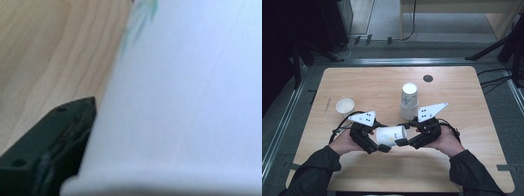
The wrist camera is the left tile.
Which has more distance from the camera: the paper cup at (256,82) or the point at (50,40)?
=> The point at (50,40).
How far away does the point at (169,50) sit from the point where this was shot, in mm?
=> About 63mm.
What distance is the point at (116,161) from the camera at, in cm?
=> About 6.1cm.
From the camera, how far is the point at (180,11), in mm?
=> About 65mm.
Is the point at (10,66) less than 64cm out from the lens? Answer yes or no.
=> Yes.
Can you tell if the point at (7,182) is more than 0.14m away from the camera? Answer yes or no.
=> No.
